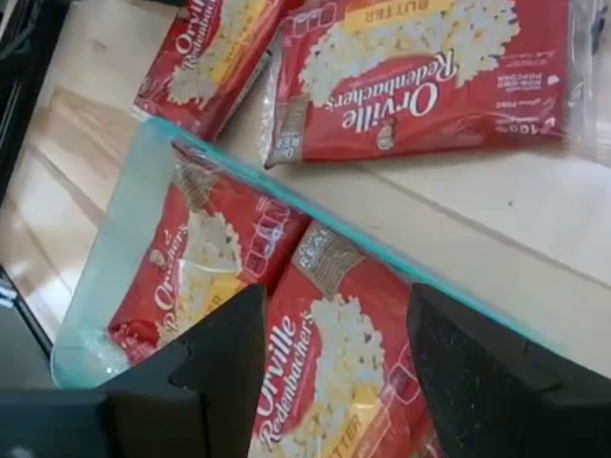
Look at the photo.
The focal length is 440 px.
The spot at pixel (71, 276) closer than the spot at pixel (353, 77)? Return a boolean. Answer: false
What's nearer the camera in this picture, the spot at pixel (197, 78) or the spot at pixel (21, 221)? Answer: The spot at pixel (197, 78) is closest.
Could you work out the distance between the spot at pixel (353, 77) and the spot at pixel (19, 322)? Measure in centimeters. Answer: Roughly 43.6 centimetres.
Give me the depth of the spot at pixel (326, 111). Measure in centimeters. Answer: Around 23.7 centimetres.
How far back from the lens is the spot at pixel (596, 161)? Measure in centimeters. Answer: That's 18.8 centimetres.
